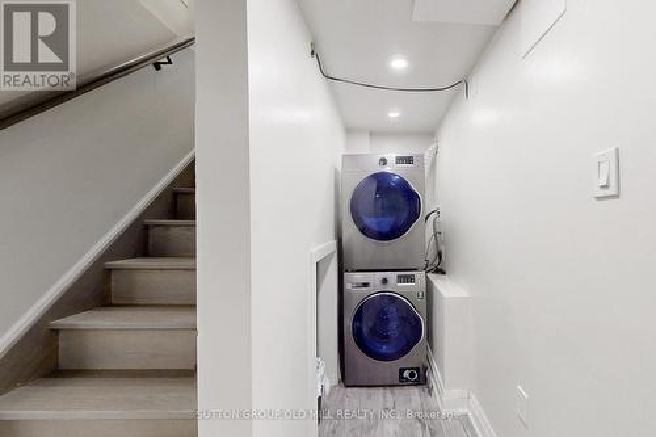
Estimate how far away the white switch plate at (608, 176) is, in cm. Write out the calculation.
Edge pixels: (606, 149), (606, 198)
Real size ≈ 13.7 cm
Size in the image = 198 - 149 = 49 px
Focal length ≈ 320 px
Distance = focal length × real size / size in the image = 320 × 13.7 / 49 = 89.5 cm
